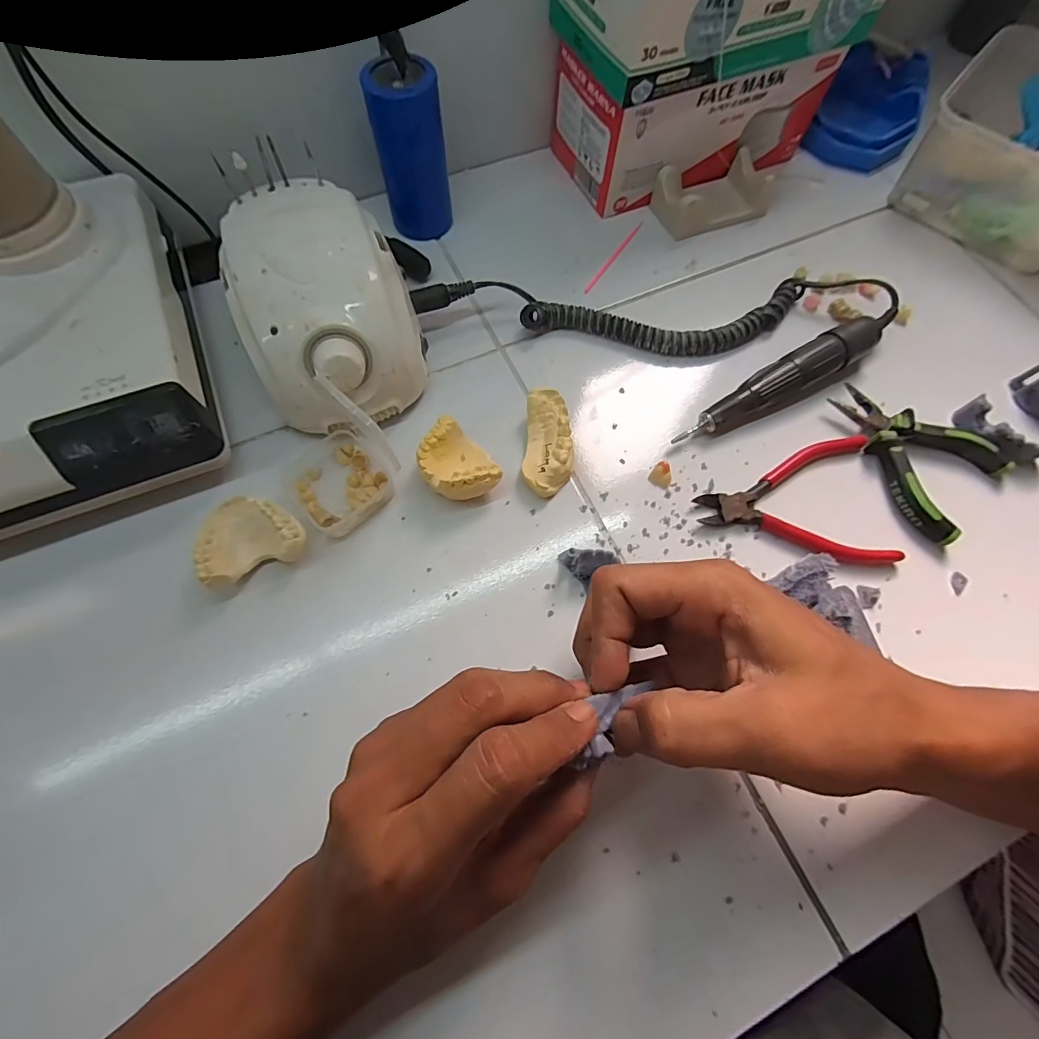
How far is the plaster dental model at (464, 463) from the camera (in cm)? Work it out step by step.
Edges: (429, 430), (489, 493)
True size across the line of sight: about 5.6 cm
Size in the image = sqrt((489 - 429)^2 + (493 - 430)^2) = 87 px
Focal length: about 480 px
Depth = focal length * true size / size in the image = 480 * 5.6 / 87 = 30.9 cm
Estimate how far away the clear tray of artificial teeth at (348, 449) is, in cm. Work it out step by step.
Edges: (326, 377), (327, 537)
True size across the line of sight: about 9.9 cm
Size in the image = sqrt((327 - 326)^2 + (537 - 377)^2) = 160 px
Depth = focal length * true size / size in the image = 480 * 9.9 / 160 = 29.7 cm
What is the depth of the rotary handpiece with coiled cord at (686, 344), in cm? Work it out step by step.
Edges: (414, 310), (900, 304)
True size across the line of sight: about 34.4 cm
Size in the image = sqrt((900 - 414)^2 + (310 - 304)^2) = 486 px
Depth = focal length * true size / size in the image = 480 * 34.4 / 486 = 34.0 cm
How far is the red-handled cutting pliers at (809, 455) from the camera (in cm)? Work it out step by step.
Edges: (692, 501), (903, 558)
True size across the line of sight: about 14.2 cm
Size in the image = sqrt((903 - 692)^2 + (558 - 501)^2) = 219 px
Depth = focal length * true size / size in the image = 480 * 14.2 / 219 = 31.1 cm
